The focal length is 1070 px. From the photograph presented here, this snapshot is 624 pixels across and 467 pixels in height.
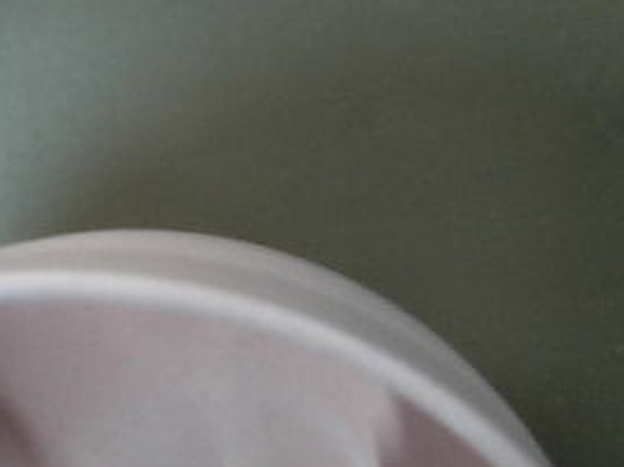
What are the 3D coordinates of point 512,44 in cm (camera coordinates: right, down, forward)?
(2.7, -2.5, 14.3)

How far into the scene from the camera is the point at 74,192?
15.7 cm

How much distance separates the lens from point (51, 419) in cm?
16.2

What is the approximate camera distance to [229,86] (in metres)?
0.149

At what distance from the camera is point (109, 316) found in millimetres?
152

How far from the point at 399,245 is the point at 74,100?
50 mm

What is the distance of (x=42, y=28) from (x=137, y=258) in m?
0.044

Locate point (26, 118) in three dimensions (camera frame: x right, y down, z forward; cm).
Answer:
(-4.0, -1.6, 15.4)

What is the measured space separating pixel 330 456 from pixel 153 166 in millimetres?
51

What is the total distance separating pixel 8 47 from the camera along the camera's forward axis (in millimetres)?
150

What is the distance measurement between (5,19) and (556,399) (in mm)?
96

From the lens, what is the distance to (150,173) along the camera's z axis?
15.5cm

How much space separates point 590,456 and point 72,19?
0.100m

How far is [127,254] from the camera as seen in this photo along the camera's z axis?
0.125 meters

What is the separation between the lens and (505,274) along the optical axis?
0.506ft

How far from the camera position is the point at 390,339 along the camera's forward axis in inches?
5.03

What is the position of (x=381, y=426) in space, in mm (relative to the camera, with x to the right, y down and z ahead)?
(10, 28, 155)
